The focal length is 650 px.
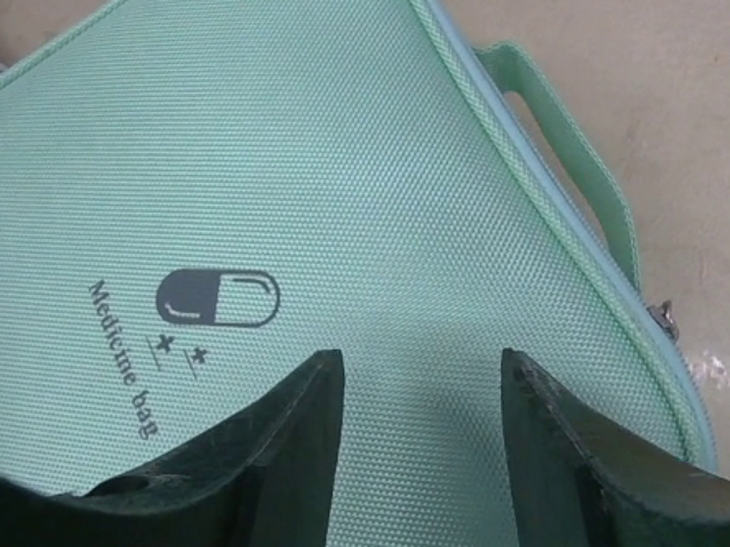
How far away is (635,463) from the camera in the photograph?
0.259 ft

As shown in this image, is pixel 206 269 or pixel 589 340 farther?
pixel 206 269

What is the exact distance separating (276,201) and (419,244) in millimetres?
46

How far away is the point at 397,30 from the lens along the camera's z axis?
0.655ft

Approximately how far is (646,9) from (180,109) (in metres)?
0.202

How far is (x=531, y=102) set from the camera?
0.238 m

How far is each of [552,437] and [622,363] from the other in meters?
0.081

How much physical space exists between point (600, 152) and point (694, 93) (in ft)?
0.152

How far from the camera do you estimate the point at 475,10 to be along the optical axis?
0.299 meters

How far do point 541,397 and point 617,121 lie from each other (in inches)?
7.86

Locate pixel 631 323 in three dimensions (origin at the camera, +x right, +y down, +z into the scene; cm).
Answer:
(6.9, 1.3, 16.2)

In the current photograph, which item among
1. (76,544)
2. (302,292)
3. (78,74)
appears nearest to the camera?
(76,544)

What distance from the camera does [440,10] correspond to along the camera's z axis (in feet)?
0.658

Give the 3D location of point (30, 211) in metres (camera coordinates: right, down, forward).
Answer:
(-0.111, -0.020, 0.226)

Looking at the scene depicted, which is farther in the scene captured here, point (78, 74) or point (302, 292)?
point (78, 74)

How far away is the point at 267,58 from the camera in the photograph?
20.9cm

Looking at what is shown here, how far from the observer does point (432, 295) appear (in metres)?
0.177

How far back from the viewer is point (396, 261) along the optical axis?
0.595 ft

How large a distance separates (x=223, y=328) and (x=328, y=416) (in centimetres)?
7.3

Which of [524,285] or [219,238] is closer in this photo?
[524,285]

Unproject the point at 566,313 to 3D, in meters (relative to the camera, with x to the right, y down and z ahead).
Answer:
(0.053, 0.011, 0.167)

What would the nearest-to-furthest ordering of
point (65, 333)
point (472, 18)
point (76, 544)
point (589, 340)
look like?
point (76, 544) → point (589, 340) → point (65, 333) → point (472, 18)

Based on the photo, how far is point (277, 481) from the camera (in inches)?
3.42
